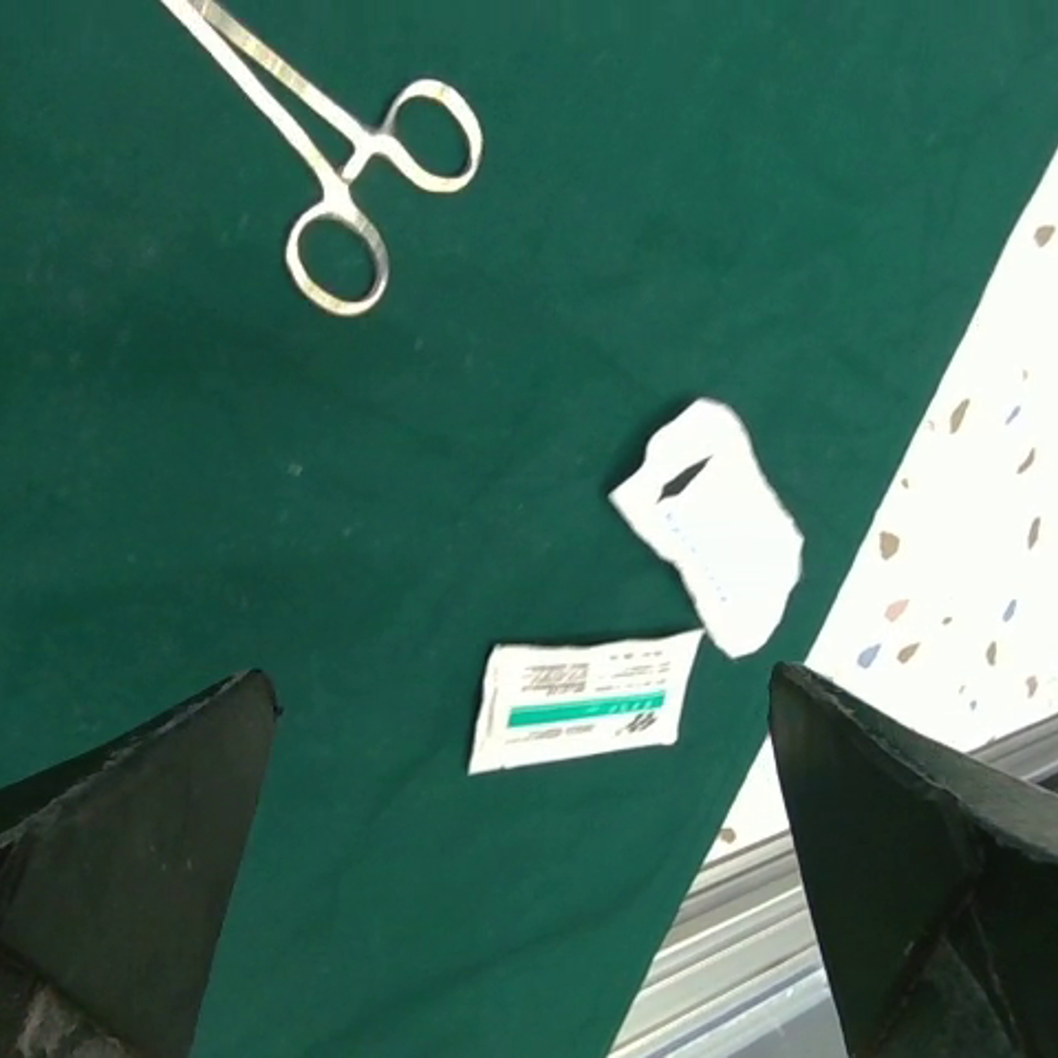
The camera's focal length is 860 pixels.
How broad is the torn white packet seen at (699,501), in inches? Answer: 1.8
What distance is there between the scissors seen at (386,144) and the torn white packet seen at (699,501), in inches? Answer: 6.0
